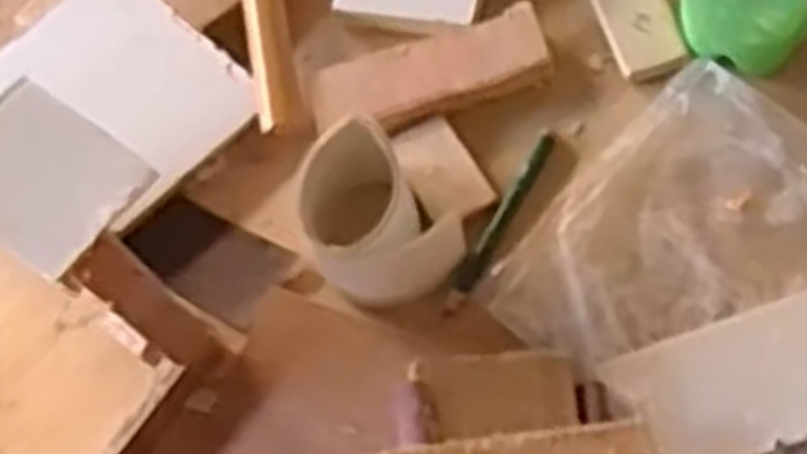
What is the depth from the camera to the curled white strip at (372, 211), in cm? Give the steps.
Opposite edges: (314, 142), (441, 284)
Real size across the view ≈ 7.6 cm
Size in the image = √((441 - 314)² + (284 - 142)²) = 191 px
Focal length ≈ 1260 px
Depth = focal length · real size / size in the image = 1260 · 7.6 / 191 = 50.1 cm
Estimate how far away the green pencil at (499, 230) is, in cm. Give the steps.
Opposite edges: (555, 135), (447, 310)
Real size across the view ≈ 8.6 cm
Size in the image = √((555 - 447)² + (310 - 135)²) = 206 px
Depth = focal length · real size / size in the image = 1260 · 8.6 / 206 = 52.6 cm
